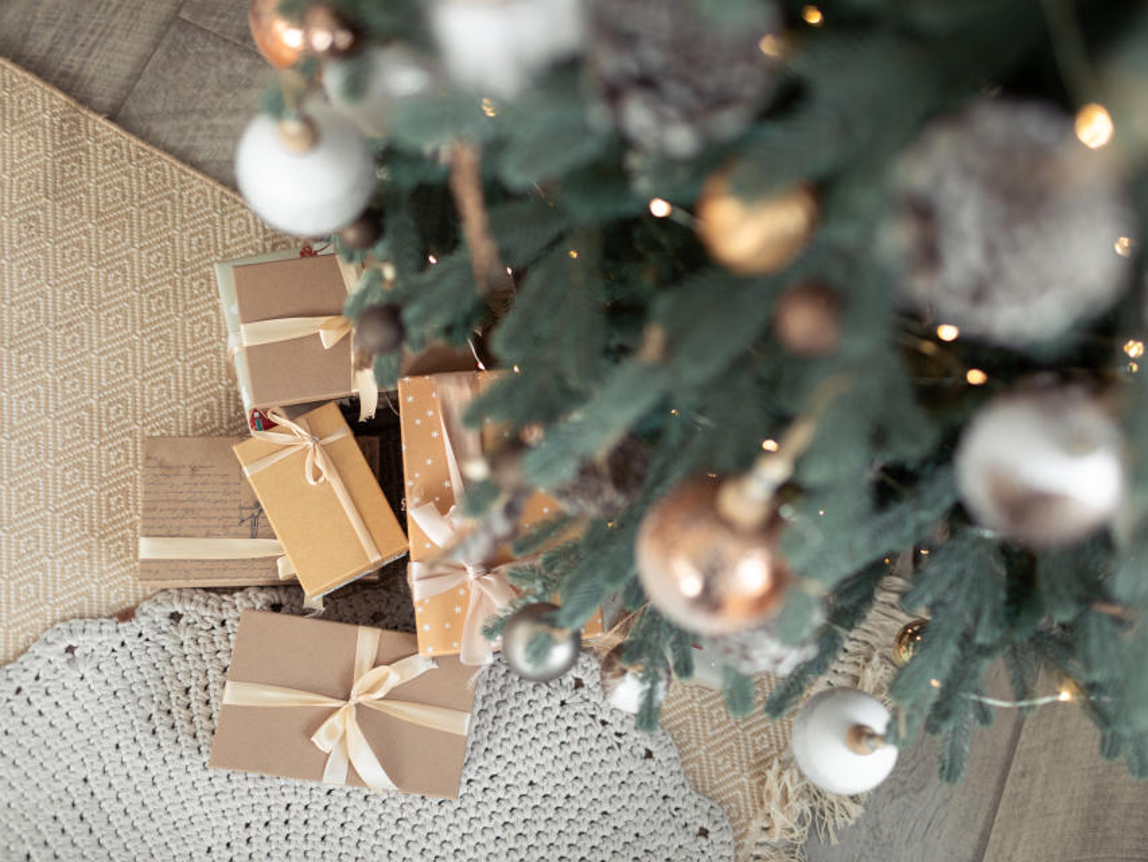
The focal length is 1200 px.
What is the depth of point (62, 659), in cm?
103.9
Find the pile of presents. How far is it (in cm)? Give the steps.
Pixel: (329, 539)
Opposite edges: (276, 252), (377, 785)
Apparent size = √((377 - 276)² + (785 - 252)²) = 542 px
Actual size ≈ 45.0 cm
Depth = focal length × actual size / apparent size = 1200 × 45.0 / 542 = 99.6 cm
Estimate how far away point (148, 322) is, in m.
1.08
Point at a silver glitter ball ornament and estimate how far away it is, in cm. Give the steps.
Pixel: (1008, 224)
Opposite edges: (914, 143), (1108, 307)
Apparent size = √((1108 - 914)² + (307 - 143)²) = 254 px
Actual size ≈ 10.5 cm
Depth = focal length × actual size / apparent size = 1200 × 10.5 / 254 = 49.6 cm
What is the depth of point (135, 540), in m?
1.07
